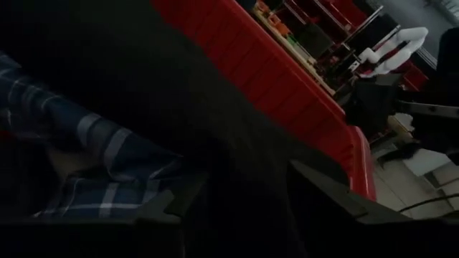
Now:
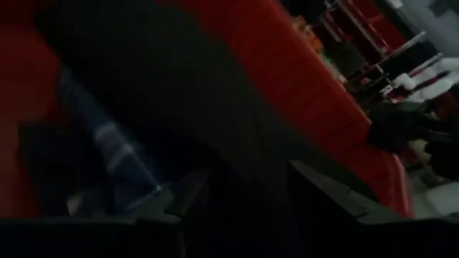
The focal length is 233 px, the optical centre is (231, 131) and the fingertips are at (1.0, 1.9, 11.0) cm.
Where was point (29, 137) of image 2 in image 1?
out of view
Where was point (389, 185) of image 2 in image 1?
[350, 157]
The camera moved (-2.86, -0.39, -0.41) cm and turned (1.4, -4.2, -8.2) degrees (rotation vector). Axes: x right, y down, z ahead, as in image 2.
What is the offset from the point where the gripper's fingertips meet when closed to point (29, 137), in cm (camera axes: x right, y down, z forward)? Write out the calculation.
Match in image 1: out of view, so can't triangulate
Depth: about 21.3 cm
Right of the camera: about -18.7 cm
Down from the camera: about 0.6 cm
Offset = (right, down, depth) - fingertips = (-18.7, 0.6, 21.3) - (1.0, 1.9, 11.0) = (-19.7, -1.3, 10.3) cm
Would the fingertips close on that exact spot? no
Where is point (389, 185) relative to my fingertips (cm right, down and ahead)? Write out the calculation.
Match in image 1: (350, 157)
Lens distortion: small
With the camera's turn undone = (350, 157) rotated by (-1.4, 4.2, 8.2) degrees = (367, 183)
Disparity in x = 367 - 389 = -22 px
Pixels from centre = 367 - 231 = 136 px
Depth = (focal length * move right - pixels from centre * move ahead) / disparity = (233 * (-2.86) - 136 * (-0.41)) / (-22) = (-666.38 - (-55.76)) / (-22) = -610.62 / (-22) = 27.8 cm
Right of the camera: about 19.1 cm
Down from the camera: about 6.6 cm
Offset = (right, down, depth) - fingertips = (19.1, 6.6, 27.8) - (1.0, 1.9, 11.0) = (18.1, 4.7, 16.8) cm
Would the fingertips close on that exact spot? no
